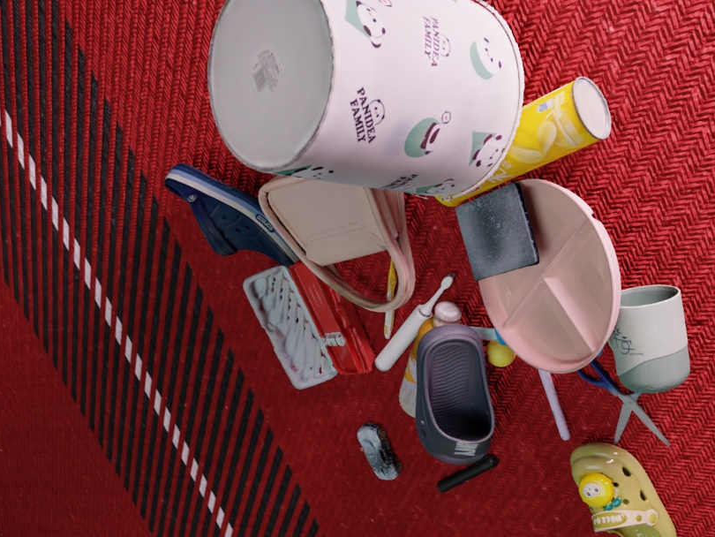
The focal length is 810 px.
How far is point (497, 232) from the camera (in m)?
0.958
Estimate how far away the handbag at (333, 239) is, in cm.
108.8
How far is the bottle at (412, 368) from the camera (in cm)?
113.2
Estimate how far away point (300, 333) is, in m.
1.207
